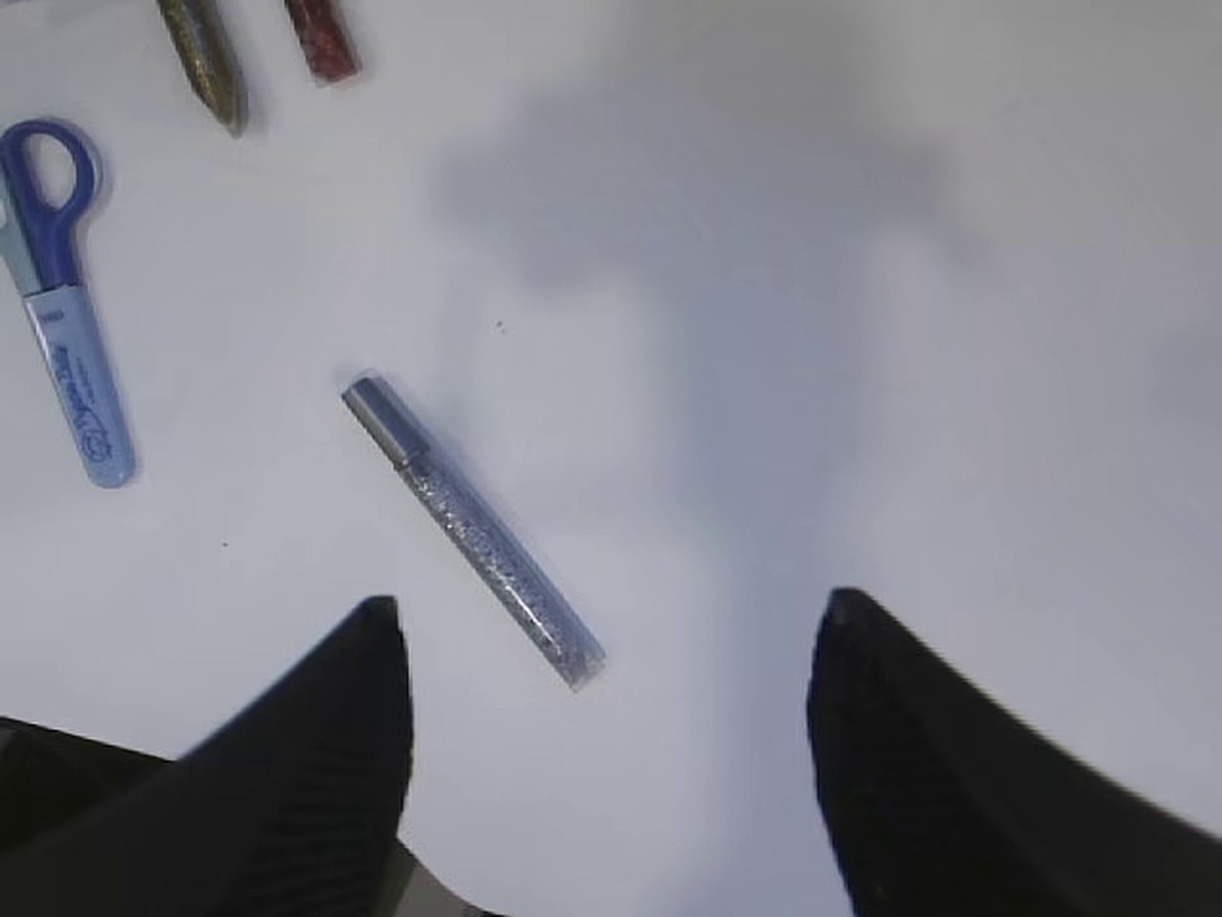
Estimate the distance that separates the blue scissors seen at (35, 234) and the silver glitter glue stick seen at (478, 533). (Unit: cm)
17.6 centimeters

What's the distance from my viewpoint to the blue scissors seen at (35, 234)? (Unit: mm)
311 millimeters

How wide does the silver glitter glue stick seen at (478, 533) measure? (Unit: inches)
0.7 inches

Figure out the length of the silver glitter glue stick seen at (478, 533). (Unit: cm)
12.9 centimeters

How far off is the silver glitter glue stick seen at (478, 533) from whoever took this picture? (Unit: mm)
318 millimeters

